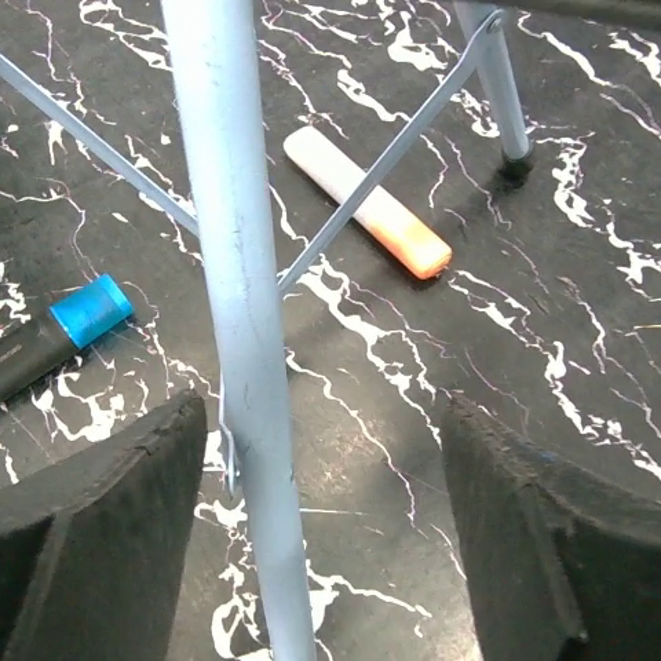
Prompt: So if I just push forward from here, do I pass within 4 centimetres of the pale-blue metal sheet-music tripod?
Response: no

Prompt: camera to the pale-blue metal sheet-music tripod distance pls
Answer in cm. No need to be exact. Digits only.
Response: 9

